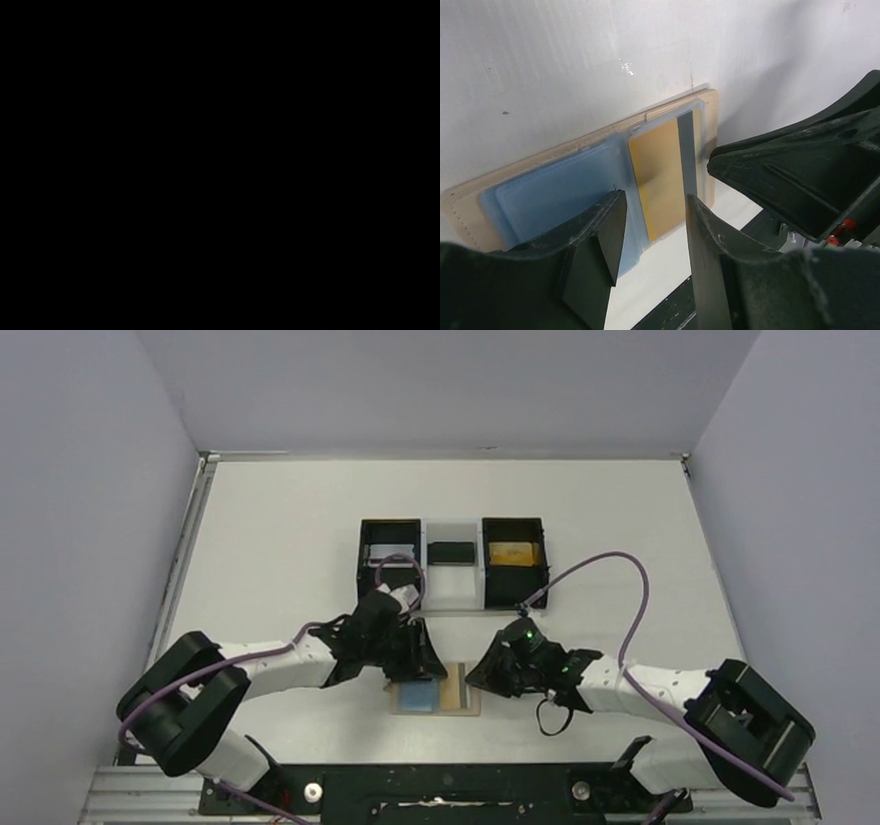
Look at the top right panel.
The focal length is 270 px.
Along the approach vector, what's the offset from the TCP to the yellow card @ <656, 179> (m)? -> Approx. 0.024 m
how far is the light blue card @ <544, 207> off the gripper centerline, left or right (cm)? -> Left: 5.3 cm
